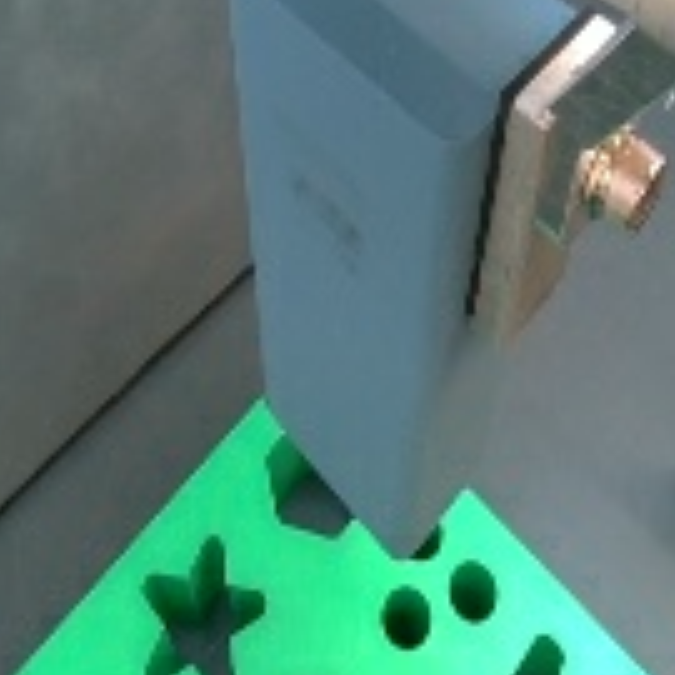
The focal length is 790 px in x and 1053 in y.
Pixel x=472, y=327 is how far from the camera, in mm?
roughly 145 mm
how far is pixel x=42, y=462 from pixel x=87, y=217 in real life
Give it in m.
roughly 0.102 m
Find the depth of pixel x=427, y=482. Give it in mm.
roughly 172 mm
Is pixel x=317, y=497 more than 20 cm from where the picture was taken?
yes
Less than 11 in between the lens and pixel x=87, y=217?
no
